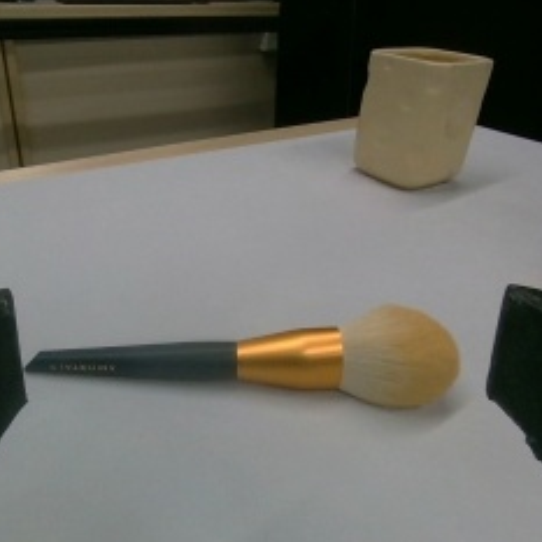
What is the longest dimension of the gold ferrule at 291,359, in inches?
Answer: about 1.7 in
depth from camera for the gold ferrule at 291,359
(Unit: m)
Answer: about 0.221 m
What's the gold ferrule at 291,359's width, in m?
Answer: about 0.025 m
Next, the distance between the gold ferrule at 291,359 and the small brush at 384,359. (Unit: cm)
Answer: about 3.9 cm
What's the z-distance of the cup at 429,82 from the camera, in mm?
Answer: about 400 mm
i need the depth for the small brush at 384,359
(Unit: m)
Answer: about 0.210 m
